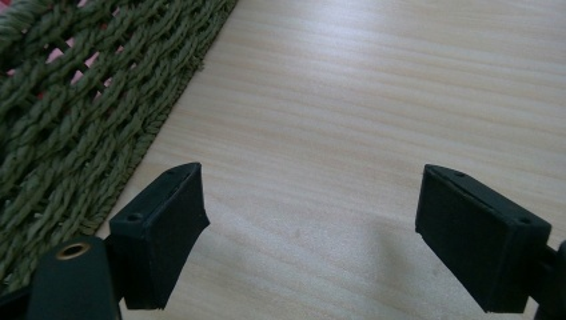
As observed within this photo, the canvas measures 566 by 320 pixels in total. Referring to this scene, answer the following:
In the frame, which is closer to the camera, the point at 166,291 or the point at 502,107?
the point at 166,291

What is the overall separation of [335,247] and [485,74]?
128 millimetres

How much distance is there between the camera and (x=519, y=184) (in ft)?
0.420

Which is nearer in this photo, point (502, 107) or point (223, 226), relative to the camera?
point (223, 226)

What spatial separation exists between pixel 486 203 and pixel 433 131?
0.081 m

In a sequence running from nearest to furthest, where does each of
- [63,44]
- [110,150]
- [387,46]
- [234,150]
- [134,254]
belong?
[134,254] < [63,44] < [110,150] < [234,150] < [387,46]

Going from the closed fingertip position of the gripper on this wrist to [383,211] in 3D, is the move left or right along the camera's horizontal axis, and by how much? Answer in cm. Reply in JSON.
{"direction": "right", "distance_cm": 3.5}

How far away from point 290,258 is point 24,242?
0.092 meters

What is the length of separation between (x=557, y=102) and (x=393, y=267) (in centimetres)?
12.6

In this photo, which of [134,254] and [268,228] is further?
[268,228]

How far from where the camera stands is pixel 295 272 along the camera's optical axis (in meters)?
0.114

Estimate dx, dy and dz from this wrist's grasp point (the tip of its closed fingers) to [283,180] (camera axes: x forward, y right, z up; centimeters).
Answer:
(2.0, -0.8, -0.3)

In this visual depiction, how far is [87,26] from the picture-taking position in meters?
0.098

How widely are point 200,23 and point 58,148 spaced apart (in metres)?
0.097

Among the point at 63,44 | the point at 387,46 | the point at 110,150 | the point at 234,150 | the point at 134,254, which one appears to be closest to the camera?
the point at 134,254

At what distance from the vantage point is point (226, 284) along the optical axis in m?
0.113

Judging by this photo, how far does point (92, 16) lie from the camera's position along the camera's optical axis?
9.9 cm

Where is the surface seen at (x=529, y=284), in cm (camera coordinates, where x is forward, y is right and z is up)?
(6.4, 5.4, -2.8)

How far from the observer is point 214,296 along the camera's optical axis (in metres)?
0.111

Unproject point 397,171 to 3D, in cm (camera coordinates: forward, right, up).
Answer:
(13.3, 5.3, -0.5)

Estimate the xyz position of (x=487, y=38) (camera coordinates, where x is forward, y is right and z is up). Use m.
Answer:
(0.170, 0.122, 0.072)

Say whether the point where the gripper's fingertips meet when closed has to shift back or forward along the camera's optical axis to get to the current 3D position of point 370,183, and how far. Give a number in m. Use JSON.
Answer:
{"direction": "forward", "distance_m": 0.018}

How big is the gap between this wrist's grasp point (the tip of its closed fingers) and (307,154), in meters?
0.028

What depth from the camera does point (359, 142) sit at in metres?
0.141

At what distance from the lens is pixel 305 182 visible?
0.132 meters

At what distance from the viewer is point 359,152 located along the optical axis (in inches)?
5.44

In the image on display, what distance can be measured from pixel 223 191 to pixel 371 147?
7.3 cm
